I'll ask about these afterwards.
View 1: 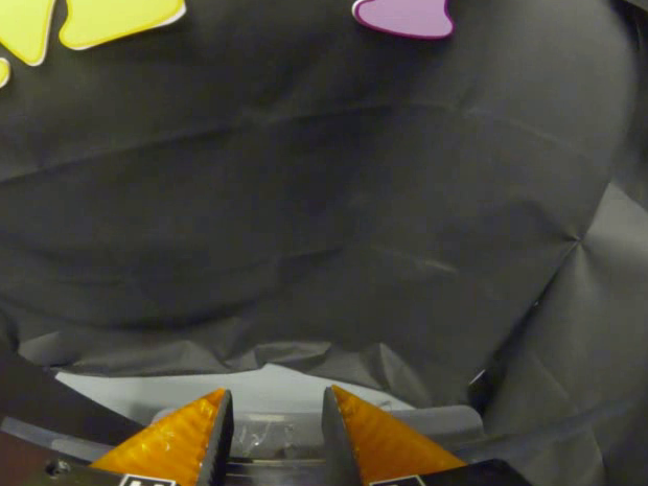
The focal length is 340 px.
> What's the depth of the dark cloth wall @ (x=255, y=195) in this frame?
Somewhere near 495 mm.
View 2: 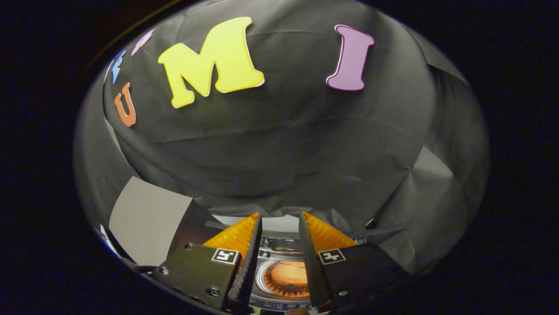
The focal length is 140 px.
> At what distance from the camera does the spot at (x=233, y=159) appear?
Close to 594 mm.
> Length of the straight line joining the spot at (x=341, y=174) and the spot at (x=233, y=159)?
roughly 510 mm
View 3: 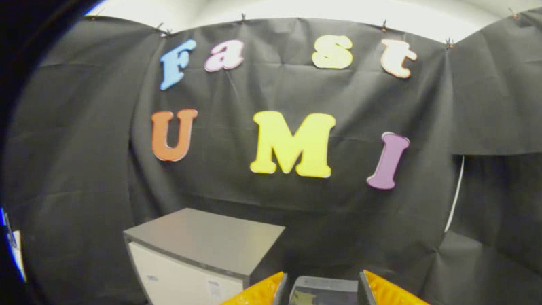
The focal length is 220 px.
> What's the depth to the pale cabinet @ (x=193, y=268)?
364 mm.
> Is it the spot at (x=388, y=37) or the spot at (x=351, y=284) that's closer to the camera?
The spot at (x=351, y=284) is in front.
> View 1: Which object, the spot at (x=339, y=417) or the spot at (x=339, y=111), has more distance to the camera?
I think the spot at (x=339, y=111).
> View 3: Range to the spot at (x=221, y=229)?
568 mm, roughly.
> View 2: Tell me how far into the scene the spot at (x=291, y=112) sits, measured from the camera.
442 mm, roughly.
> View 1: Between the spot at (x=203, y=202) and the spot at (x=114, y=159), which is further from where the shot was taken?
The spot at (x=203, y=202) is farther.
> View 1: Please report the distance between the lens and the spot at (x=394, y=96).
The camera is 411 mm from the spot at (x=394, y=96).
